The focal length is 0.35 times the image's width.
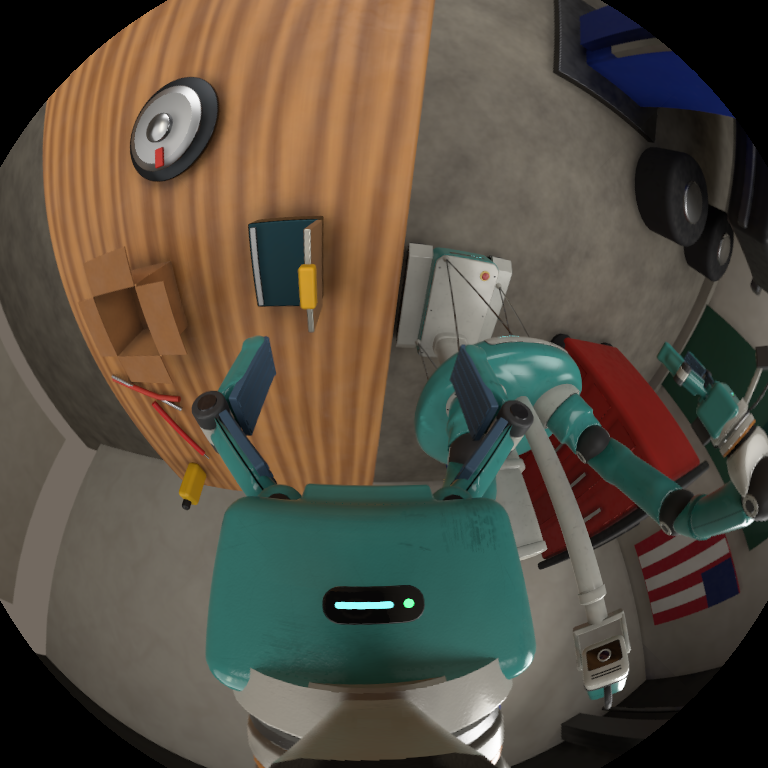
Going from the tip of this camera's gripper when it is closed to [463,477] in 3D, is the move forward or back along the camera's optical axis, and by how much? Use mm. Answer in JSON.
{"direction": "back", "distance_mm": 54}

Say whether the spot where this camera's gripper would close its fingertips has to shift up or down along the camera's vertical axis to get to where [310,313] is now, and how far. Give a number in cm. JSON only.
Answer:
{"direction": "up", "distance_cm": 6.9}

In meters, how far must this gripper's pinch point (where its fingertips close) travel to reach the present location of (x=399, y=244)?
0.294

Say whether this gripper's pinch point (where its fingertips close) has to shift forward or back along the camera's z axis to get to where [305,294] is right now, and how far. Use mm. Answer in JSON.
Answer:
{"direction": "forward", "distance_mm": 130}

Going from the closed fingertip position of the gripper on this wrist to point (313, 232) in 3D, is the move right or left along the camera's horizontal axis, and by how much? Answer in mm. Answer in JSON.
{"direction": "left", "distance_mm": 66}

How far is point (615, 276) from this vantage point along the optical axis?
117.8cm

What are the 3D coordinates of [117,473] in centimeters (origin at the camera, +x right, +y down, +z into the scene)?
(-347.5, 116.7, 206.4)

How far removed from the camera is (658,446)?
2.490 feet

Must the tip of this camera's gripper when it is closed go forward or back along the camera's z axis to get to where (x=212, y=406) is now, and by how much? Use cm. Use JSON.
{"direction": "back", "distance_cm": 5.2}

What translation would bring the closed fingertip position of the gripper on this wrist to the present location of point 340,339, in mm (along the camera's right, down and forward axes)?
(-68, -65, 330)

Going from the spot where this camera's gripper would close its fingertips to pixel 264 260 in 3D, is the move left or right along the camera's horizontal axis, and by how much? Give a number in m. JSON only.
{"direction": "left", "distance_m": 0.155}

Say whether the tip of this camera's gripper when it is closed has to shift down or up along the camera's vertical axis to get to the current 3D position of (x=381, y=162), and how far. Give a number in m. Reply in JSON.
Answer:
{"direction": "up", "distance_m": 0.283}

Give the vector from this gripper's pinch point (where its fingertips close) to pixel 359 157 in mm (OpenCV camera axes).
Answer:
(-23, -289, 128)

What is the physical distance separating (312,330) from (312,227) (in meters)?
0.124

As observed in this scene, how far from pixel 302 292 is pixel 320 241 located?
87 mm

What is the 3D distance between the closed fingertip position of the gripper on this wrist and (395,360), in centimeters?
147.2

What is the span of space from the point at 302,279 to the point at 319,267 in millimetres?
70

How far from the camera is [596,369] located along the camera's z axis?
1.163m

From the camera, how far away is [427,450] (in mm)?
803

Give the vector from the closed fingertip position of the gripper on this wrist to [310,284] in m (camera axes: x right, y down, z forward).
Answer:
(-0.067, -0.091, 0.123)
